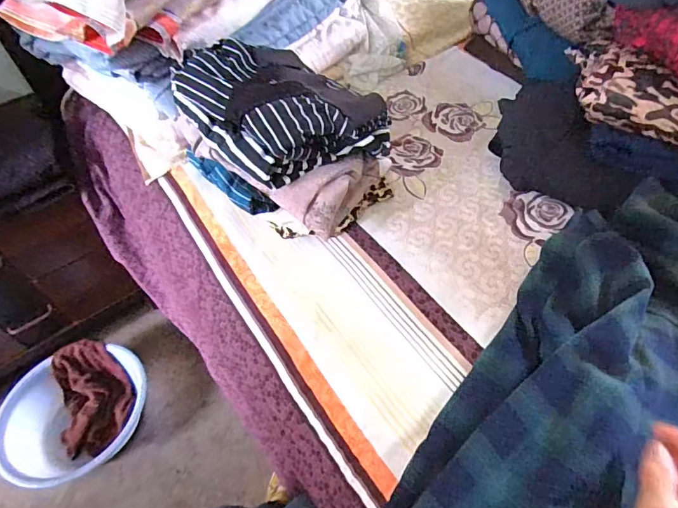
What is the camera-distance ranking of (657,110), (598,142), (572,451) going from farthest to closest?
(598,142) > (657,110) > (572,451)

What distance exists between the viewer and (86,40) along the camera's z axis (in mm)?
657

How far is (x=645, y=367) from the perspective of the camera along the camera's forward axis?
46.6 centimetres

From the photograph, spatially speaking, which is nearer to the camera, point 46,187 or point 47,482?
point 46,187

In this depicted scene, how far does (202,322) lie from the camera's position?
704 mm

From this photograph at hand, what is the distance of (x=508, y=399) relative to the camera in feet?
1.382

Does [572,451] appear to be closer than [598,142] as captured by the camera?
Yes

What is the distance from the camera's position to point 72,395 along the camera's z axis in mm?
1199

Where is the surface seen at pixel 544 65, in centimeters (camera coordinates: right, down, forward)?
(35.8, -32.8, 75.2)

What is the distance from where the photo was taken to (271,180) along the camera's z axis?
588 mm

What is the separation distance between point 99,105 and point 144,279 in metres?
0.383

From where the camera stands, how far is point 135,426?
110.3 cm

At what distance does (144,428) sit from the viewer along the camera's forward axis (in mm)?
1153

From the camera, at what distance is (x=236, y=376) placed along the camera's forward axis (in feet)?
2.124

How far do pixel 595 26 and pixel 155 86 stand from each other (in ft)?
2.364

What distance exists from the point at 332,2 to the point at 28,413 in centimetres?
123.3

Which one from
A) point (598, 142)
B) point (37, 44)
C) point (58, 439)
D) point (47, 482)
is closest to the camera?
point (598, 142)

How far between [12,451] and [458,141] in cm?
127.9

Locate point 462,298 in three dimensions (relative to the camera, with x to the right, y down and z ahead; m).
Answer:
(0.162, 0.059, 0.567)

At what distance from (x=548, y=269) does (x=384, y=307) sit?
8.35 inches

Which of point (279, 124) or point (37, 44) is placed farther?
point (37, 44)

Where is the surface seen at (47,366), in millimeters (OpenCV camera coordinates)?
(-766, 297, 1187)

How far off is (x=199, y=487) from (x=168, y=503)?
0.074 meters
